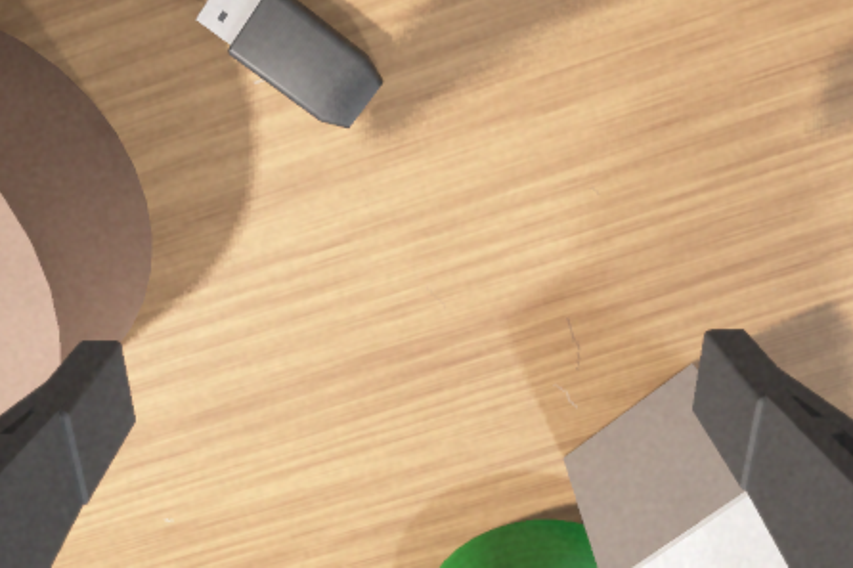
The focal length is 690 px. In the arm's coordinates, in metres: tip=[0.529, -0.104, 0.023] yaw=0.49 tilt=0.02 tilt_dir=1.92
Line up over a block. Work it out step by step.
Block: at (666, 492)
Going straight down, the gripper lands at: (412, 230)
Gap right in the image ≈ 0.058 m
Gap up in the image ≈ -0.053 m
Image right, in the arm's axes = (cos(yaw), sin(yaw)) = (cos(0.49), sin(0.49)) = (0.882, 0.471)
Image up, in the arm's axes = (-sin(yaw), cos(yaw)) = (-0.471, 0.882)
Move = gap right × image right + gap up × image up = 0.058 × (0.882, 0.471) + (-0.053) × (-0.471, 0.882) = (0.076, -0.019) m
New position = tip + move = (0.529, -0.104) + (0.076, -0.019) = (0.605, -0.123) m
Length of the move = √(0.076² + (-0.019)²) = 0.078 m
Lined up already (within 0.02 m)? 0.078 ≥ 0.02, so no
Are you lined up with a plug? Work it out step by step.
Plug: at (291, 48)
Going straight down, the gripper lands at: (412, 230)
Gap right in the image ≈ -0.025 m
Gap up in the image ≈ 0.045 m
Image right, in the arm's axes = (cos(yaw), sin(yaw)) = (cos(0.49), sin(0.49)) = (0.882, 0.471)
Image up, in the arm's axes = (-sin(yaw), cos(yaw)) = (-0.471, 0.882)
Move = gap right × image right + gap up × image up = -0.025 × (0.882, 0.471) + 0.045 × (-0.471, 0.882) = (-0.043, 0.028) m
New position = tip + move = (0.529, -0.104) + (-0.043, 0.028) = (0.486, -0.076) m
Length of the move = √((-0.043)² + 0.028²) = 0.051 m
Lined up (within 0.02 m)? 0.051 ≥ 0.02, so no
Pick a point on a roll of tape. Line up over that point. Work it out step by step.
Roll of tape: at (0, 211)
Going straight down, the gripper lands at: (412, 230)
Gap right in the image ≈ -0.069 m
Gap up in the image ≈ 0.023 m
Image right, in the arm's axes = (cos(yaw), sin(yaw)) = (cos(0.49), sin(0.49)) = (0.882, 0.471)
Image up, in the arm's axes = (-sin(yaw), cos(yaw)) = (-0.471, 0.882)
Move = gap right × image right + gap up × image up = -0.069 × (0.882, 0.471) + 0.023 × (-0.471, 0.882) = (-0.072, -0.012) m
New position = tip + move = (0.529, -0.104) + (-0.072, -0.012) = (0.457, -0.116) m
Length of the move = √((-0.072)² + (-0.012)²) = 0.073 m
Lined up already (within 0.02 m)? 0.073 ≥ 0.02, so no
